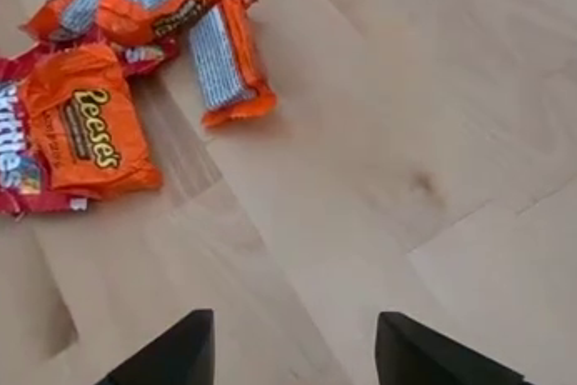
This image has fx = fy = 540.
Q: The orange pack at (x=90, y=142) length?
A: 7.2 cm
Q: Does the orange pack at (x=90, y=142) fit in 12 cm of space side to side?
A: yes
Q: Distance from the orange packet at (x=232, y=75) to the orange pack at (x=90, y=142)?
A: 7.4 cm
